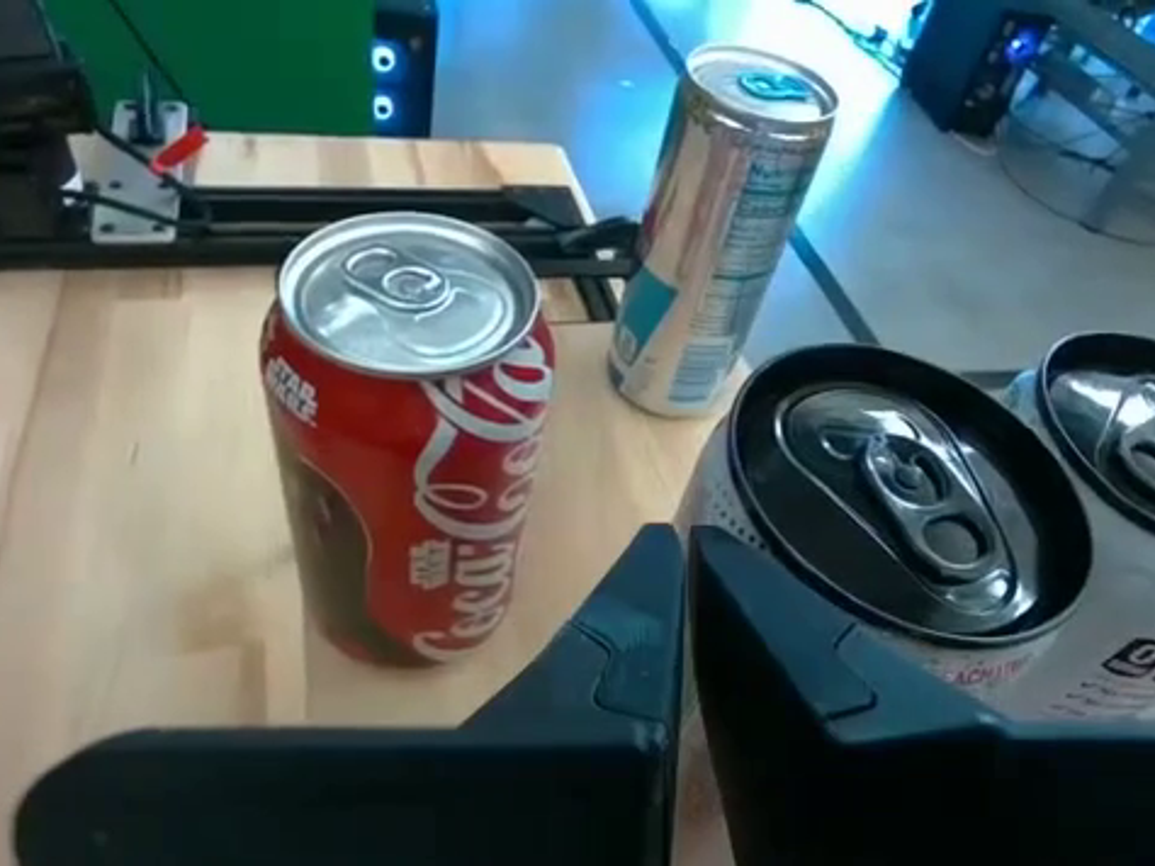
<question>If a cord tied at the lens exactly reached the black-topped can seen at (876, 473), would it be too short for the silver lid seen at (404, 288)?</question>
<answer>yes</answer>
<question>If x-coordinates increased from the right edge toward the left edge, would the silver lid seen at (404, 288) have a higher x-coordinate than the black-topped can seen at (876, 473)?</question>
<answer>yes</answer>
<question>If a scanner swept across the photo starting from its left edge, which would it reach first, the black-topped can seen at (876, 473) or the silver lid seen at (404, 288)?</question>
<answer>the silver lid</answer>
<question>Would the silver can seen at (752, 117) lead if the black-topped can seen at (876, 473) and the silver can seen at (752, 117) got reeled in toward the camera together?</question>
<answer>no</answer>
